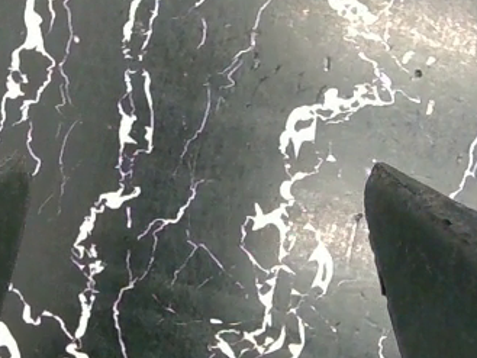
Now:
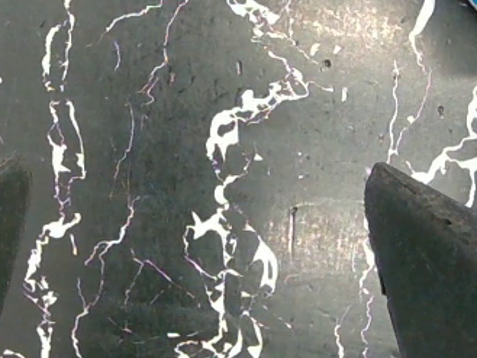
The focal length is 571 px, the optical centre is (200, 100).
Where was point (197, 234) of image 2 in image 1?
[257, 225]
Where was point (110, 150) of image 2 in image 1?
[181, 128]
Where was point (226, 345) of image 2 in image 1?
[268, 339]
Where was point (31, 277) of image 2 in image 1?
[80, 243]
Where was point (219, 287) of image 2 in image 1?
[270, 282]
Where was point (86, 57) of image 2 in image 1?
[170, 29]
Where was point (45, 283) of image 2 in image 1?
[94, 251]
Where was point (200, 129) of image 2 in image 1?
[277, 121]
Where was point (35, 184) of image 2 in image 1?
[98, 151]
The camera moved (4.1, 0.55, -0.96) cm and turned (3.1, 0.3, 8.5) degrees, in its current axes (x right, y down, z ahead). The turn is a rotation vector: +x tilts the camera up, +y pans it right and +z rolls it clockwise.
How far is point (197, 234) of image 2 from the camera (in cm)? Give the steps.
In image 1: (257, 225)
Lens distortion: small
Without the rotation = (257, 225) rotated by (-3.1, -0.3, -8.5) degrees = (275, 248)
Shift in x = 275 - 197 = 78 px
Pixels from centre = 275 - 200 = 75 px
Depth = (focal length × move right - pixels from centre × move ahead) / shift = (571 × 4.1 - 75 × (-0.96)) / 78 = (2341.1 - (-72)) / 78 = 2413.1 / 78 = 30.9 cm
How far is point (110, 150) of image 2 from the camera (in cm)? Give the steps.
In image 1: (181, 128)
Lens distortion: small
Without the rotation = (181, 128) rotated by (-3.1, -0.3, -8.5) degrees = (185, 162)
Shift in x = 185 - 110 = 75 px
Pixels from centre = 185 - 200 = -15 px
Depth = (focal length × move right - pixels from centre × move ahead) / shift = (571 × 4.1 - (-15) × (-0.96)) / 75 = (2341.1 - 14.4) / 75 = 2326.7 / 75 = 31.0 cm
